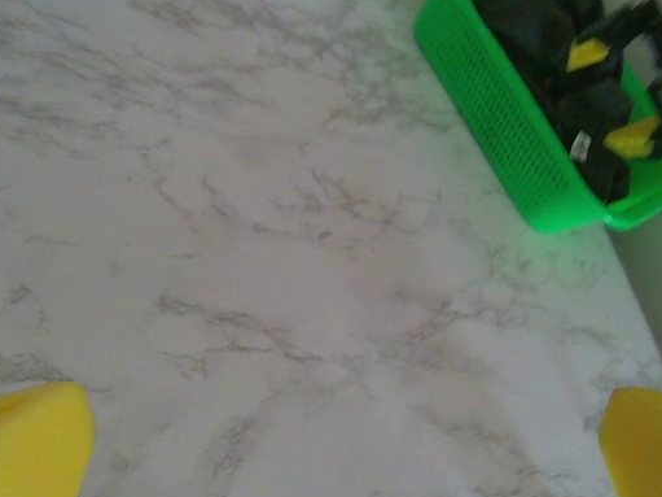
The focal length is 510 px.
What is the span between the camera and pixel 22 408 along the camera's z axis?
0.080m

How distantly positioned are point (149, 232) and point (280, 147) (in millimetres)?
145

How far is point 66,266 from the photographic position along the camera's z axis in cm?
32.7

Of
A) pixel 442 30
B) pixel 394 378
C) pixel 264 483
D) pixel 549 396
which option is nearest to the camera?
pixel 264 483

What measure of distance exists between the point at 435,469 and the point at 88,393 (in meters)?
0.256

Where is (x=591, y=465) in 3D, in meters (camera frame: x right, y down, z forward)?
(0.245, 0.203, 0.465)

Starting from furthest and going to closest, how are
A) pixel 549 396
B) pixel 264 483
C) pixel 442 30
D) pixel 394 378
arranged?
pixel 442 30 → pixel 549 396 → pixel 394 378 → pixel 264 483

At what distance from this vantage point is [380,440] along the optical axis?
0.377 m

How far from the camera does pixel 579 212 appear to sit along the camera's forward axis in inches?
19.74

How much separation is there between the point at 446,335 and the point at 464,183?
18.3cm

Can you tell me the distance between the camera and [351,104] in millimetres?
517

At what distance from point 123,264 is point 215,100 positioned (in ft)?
0.564

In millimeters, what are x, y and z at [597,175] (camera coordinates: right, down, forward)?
(325, -88, 607)

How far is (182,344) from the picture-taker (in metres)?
0.340

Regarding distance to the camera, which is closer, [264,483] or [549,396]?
[264,483]

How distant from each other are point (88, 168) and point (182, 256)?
0.090m

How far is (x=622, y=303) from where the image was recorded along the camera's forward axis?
0.595m

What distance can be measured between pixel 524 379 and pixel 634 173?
0.342 metres

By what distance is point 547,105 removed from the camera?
577 millimetres

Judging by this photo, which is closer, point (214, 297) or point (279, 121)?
point (214, 297)

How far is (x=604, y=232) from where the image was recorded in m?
0.641

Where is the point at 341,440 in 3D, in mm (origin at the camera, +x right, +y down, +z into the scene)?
(8, 138, 363)

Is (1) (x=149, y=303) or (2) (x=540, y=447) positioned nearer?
(1) (x=149, y=303)
